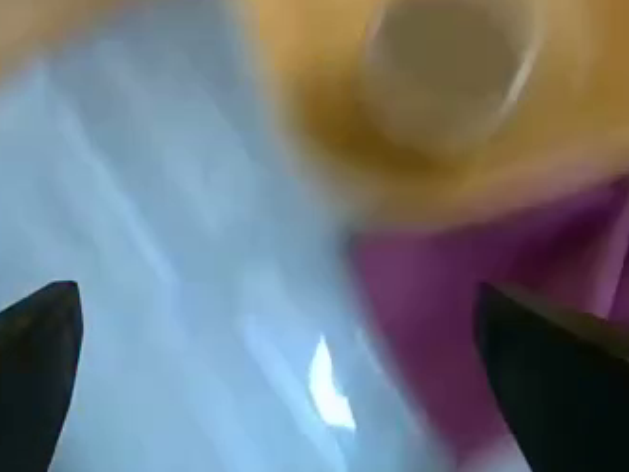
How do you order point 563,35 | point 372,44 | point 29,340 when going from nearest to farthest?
point 29,340
point 372,44
point 563,35

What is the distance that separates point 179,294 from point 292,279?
0.064 m

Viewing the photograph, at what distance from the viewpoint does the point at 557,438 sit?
0.091 metres

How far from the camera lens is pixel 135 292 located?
1.114 feet

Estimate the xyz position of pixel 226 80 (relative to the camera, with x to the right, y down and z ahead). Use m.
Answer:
(-0.050, -0.087, 0.334)

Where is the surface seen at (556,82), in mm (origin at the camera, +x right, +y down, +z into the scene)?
(120, -78, 325)

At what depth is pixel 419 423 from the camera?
347mm

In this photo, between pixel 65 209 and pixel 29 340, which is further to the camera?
pixel 65 209

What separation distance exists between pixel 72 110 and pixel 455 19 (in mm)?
219

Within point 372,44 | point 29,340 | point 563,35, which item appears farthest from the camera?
point 563,35

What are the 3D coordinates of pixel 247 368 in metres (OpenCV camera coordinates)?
(-0.039, 0.073, 0.343)

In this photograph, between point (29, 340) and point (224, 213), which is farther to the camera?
point (224, 213)

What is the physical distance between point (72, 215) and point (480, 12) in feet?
0.779

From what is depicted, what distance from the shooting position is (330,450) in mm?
347

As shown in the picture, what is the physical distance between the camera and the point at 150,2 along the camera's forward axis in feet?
1.086

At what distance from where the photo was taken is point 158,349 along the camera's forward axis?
1.120 ft

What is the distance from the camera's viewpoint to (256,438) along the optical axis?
0.345 metres

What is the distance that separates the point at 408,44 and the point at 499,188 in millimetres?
61

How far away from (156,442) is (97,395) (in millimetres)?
43

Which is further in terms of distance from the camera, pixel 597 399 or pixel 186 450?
pixel 186 450

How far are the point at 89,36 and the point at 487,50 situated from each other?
0.733 ft

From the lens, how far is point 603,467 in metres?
0.083

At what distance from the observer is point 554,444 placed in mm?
92
